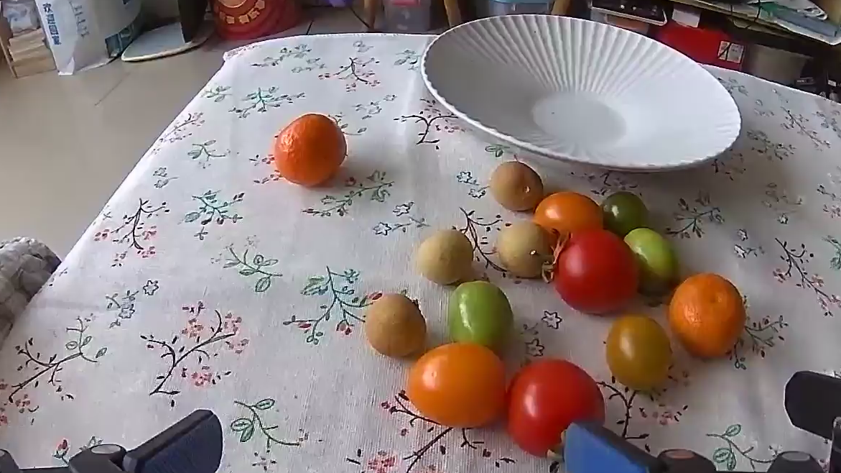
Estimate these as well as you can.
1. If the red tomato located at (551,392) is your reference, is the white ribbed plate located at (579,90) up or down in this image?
up
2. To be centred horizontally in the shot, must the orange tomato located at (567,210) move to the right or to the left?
left
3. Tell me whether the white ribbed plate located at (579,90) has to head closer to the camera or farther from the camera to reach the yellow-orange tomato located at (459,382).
closer
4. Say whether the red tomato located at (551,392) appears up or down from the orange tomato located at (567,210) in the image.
down
